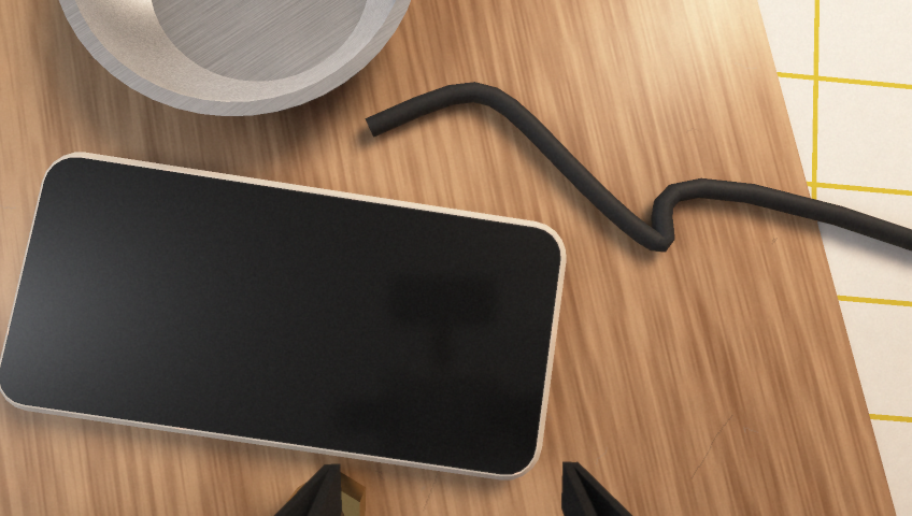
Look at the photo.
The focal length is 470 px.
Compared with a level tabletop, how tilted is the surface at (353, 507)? 1°
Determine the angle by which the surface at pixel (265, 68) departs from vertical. 90°
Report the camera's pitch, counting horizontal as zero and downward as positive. 85°
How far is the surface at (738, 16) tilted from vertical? 90°
